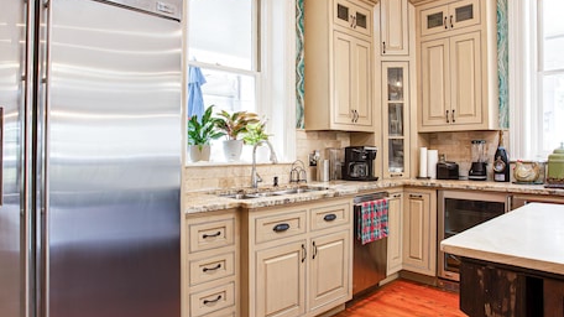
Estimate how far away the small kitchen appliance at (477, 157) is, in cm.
372.5
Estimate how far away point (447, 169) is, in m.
3.76
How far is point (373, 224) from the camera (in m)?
3.21
